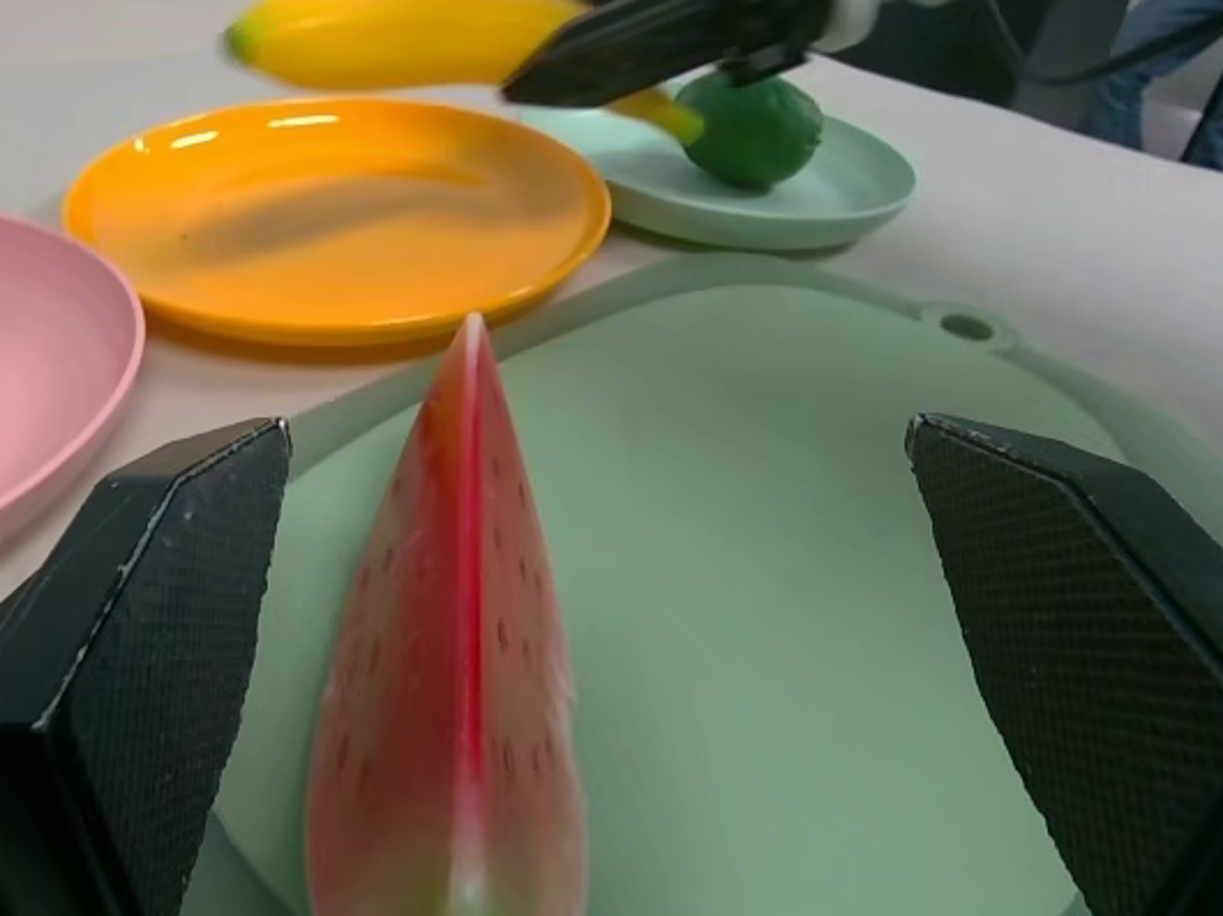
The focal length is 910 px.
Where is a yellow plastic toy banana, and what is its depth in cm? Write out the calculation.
Position in the image: (377, 31)
Edge pixels: (227, 31), (552, 31)
Size in pixels = 552 - 227 = 325 px
Real size ≈ 9.5 cm
Distance = focal length * real size / size in pixels = 910 * 9.5 / 325 = 26.6 cm
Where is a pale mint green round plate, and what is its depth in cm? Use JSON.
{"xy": [854, 185], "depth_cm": 44.3}
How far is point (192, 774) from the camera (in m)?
0.072
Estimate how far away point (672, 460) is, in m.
0.252
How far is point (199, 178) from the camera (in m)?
0.378
